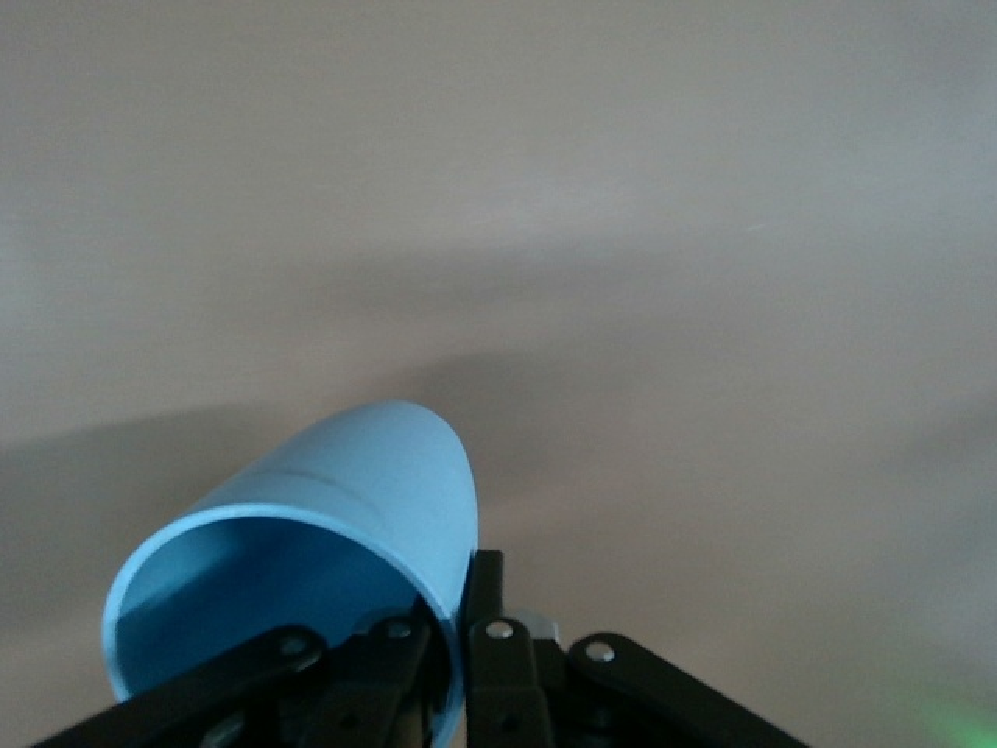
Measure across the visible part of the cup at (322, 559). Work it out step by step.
Real span ≈ 6.5 cm
Opposite edges: (153, 535), (465, 581)
Span in pixels = √((465 - 153)² + (581 - 535)²) = 315 px
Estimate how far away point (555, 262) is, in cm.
33.9
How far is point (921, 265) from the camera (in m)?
0.483
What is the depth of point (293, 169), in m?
0.275
